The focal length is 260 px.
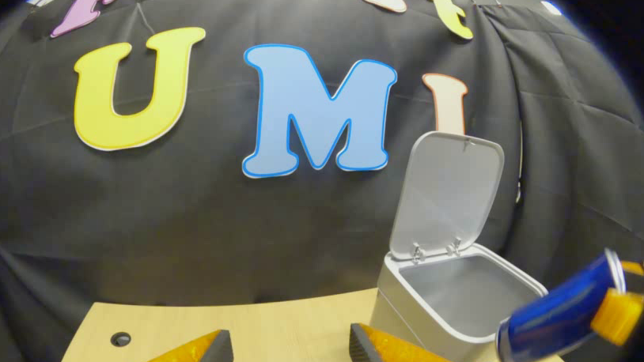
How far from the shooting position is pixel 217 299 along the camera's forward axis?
1.815 feet

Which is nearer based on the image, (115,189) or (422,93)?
(115,189)

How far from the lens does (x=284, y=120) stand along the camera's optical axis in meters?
0.512

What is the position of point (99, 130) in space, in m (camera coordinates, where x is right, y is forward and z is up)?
(-0.460, 0.377, 0.149)

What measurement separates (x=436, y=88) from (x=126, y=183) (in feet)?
2.680

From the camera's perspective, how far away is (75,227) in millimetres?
393

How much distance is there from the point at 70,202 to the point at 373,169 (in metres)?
0.750

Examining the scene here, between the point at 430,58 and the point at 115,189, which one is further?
the point at 430,58

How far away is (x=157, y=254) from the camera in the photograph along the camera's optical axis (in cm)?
48.4

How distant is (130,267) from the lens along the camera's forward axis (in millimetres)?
466

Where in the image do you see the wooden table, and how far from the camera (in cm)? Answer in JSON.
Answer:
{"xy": [286, 322], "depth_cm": 55.1}

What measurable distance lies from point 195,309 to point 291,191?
0.467m

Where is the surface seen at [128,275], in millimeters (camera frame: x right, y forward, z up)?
(-492, 467, -262)

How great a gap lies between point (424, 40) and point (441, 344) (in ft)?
2.568

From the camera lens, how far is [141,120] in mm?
411

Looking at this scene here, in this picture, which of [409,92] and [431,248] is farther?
[409,92]

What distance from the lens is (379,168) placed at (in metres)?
0.607

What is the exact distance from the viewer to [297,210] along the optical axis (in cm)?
56.6

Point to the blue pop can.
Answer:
(559,315)

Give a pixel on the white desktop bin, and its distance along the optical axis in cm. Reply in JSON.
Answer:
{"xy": [413, 308], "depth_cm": 25.4}
